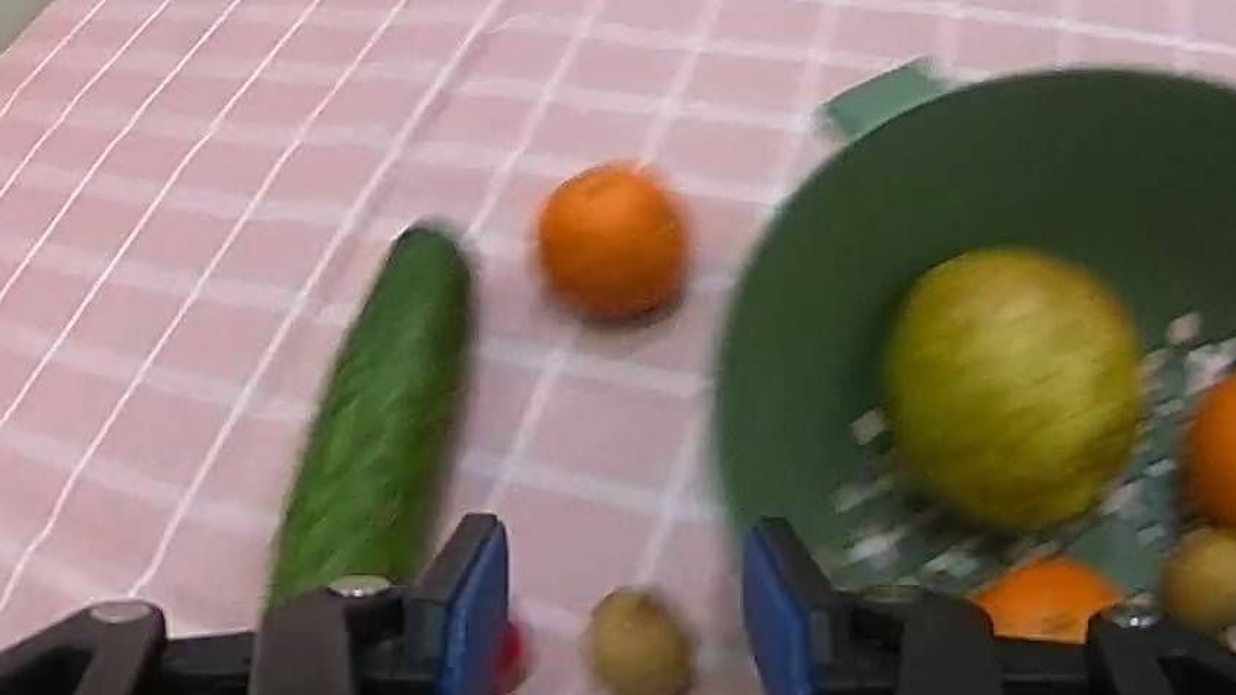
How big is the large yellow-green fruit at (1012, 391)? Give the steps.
Real span ≈ 6.6 cm
Edges: (1012, 249), (1012, 527)
Span in the image = 527 - 249 = 278 px
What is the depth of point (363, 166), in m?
0.40
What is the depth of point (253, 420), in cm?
32.8
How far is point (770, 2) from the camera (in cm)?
43.1
